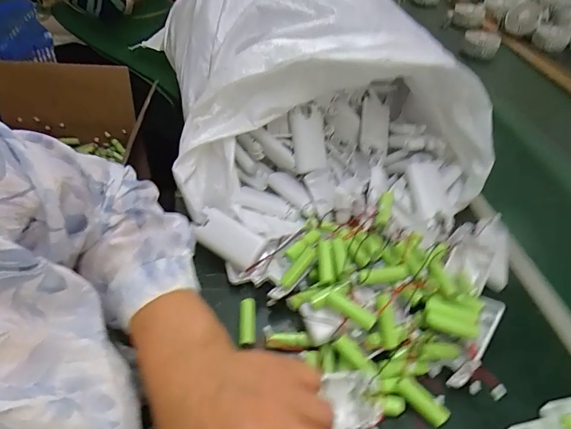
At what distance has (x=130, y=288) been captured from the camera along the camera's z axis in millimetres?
321

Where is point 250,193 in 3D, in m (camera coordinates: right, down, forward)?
(-0.046, -0.029, 0.528)

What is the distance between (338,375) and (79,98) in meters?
0.77

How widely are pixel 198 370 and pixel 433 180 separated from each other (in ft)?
1.24

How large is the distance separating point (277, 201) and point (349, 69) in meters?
0.19

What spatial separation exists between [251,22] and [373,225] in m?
0.32

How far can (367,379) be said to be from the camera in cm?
32.6

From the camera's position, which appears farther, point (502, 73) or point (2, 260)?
point (502, 73)

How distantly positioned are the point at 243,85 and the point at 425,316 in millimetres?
324

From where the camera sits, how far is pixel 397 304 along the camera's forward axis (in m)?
0.38

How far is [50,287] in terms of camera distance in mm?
245

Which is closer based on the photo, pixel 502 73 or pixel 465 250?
pixel 465 250

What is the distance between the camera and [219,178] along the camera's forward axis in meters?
0.48

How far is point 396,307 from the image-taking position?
383 mm

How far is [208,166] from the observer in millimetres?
477

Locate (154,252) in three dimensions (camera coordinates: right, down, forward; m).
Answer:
(-0.110, 0.032, 0.335)

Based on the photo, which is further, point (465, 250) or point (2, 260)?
point (465, 250)

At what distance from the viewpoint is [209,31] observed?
1.783ft

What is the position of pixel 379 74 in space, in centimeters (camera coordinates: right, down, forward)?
(12.0, -17.7, 47.8)

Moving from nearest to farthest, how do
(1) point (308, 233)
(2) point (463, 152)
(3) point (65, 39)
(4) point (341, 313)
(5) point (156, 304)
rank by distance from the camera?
(5) point (156, 304) → (4) point (341, 313) → (1) point (308, 233) → (2) point (463, 152) → (3) point (65, 39)

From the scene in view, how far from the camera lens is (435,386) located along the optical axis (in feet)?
1.19

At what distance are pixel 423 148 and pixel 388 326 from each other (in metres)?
0.27

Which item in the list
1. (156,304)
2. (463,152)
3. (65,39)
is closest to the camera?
(156,304)
